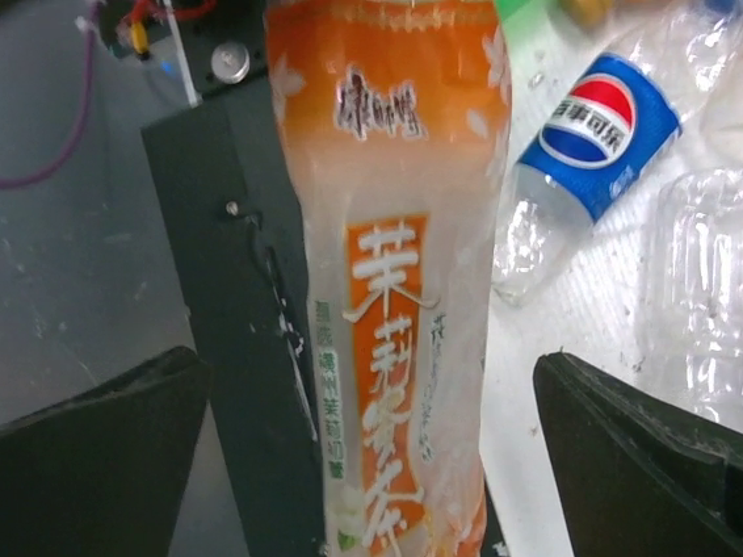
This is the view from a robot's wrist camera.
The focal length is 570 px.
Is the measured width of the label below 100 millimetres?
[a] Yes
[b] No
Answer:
[a] Yes
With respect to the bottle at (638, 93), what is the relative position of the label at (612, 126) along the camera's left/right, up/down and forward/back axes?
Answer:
Left 15 millimetres, then down 18 millimetres, then back 1 millimetre.
